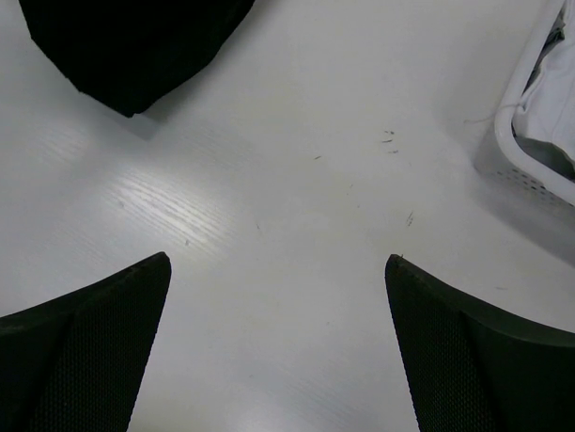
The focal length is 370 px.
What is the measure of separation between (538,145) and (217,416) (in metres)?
0.380

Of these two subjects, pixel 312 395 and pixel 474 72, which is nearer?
pixel 312 395

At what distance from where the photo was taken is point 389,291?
14.2cm

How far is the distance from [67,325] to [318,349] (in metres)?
0.306

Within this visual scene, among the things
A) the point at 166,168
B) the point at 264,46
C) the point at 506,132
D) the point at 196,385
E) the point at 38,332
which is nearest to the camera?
the point at 38,332

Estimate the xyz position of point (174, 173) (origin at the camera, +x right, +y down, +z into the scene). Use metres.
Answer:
(-0.115, -0.043, 0.376)

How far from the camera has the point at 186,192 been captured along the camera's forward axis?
373mm

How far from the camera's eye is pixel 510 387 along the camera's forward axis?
6.3 centimetres

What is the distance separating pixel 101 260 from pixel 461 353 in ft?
1.148

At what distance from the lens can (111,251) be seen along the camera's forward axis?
35.7 centimetres

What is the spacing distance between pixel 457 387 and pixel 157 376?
0.322 meters

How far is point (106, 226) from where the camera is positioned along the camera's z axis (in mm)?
361

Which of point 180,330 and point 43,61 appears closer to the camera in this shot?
point 180,330

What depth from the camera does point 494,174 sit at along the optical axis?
1.266 ft

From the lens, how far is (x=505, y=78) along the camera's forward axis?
16.99 inches

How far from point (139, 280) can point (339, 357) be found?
28.4cm

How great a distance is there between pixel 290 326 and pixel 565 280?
0.304 metres

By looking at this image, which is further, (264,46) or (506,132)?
(264,46)

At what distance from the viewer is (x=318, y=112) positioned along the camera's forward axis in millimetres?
402

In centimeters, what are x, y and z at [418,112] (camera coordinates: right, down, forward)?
(14.8, -11.7, 41.3)

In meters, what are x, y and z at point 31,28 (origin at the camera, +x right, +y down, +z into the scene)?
(-0.264, -0.193, 0.377)

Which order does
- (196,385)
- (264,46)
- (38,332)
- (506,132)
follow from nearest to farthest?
(38,332)
(506,132)
(196,385)
(264,46)

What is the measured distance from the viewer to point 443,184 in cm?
40.0
